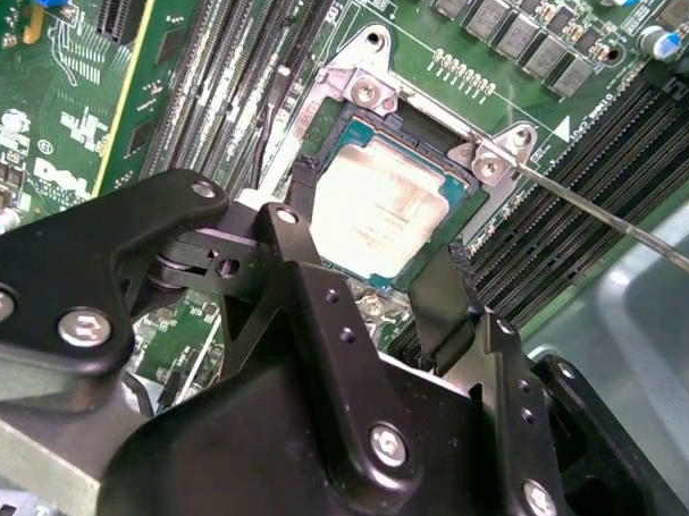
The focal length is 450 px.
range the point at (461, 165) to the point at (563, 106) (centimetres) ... 3
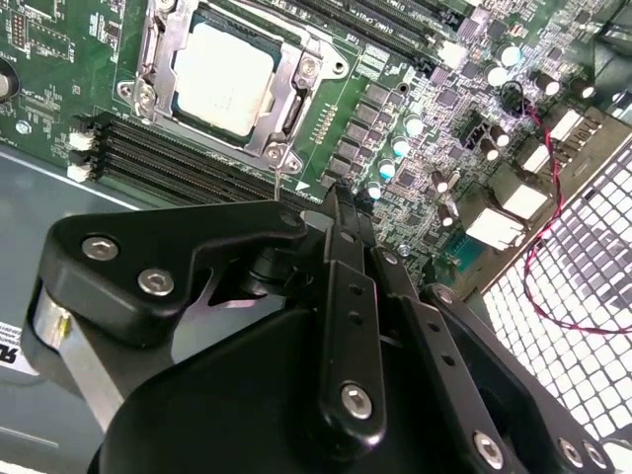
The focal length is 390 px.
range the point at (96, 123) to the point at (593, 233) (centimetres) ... 23
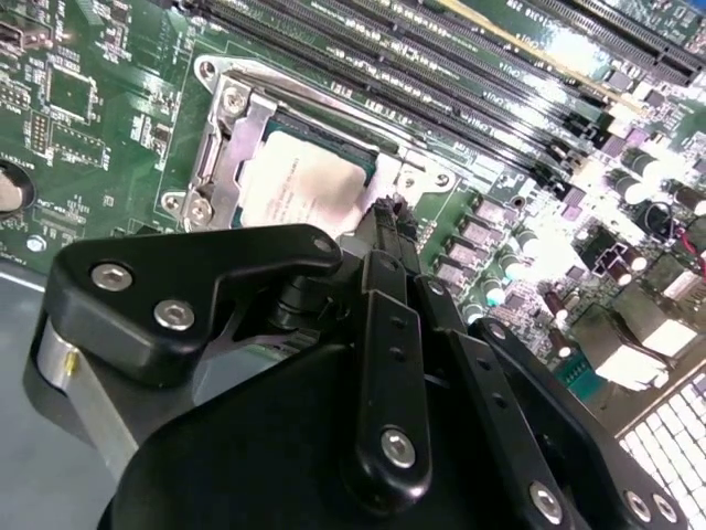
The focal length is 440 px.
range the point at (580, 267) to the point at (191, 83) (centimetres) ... 17
